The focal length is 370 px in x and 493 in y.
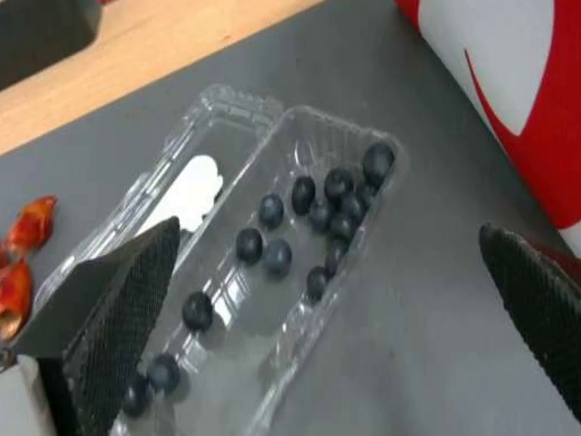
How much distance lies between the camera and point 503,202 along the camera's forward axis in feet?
0.747

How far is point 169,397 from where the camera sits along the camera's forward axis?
8.77 inches

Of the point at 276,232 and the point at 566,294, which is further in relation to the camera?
the point at 276,232

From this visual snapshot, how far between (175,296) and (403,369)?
0.513 ft

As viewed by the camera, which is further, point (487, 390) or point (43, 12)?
point (43, 12)

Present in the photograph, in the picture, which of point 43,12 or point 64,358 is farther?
point 43,12

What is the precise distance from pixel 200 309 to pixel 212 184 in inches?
3.66

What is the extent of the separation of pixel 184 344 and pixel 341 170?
0.140 m

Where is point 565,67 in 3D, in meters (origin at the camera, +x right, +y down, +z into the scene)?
(0.128, -0.053, 0.164)

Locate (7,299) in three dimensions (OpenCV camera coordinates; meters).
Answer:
(-0.207, 0.044, 0.266)

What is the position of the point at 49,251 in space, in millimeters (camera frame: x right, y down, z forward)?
(-208, 22, 314)

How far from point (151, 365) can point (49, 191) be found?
21.9cm

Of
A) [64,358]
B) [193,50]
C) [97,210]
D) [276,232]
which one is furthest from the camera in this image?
[193,50]

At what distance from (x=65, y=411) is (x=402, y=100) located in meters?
0.282

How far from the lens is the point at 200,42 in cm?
43.2

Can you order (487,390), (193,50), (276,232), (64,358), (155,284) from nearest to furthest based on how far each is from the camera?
1. (64,358)
2. (155,284)
3. (487,390)
4. (276,232)
5. (193,50)

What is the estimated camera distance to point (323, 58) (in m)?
0.354

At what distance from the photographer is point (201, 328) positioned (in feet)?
0.771

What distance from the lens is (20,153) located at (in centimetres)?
40.9

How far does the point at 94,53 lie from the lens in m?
0.489

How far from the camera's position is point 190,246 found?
0.903ft

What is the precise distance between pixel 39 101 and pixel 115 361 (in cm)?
49.0

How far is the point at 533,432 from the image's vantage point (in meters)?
0.167
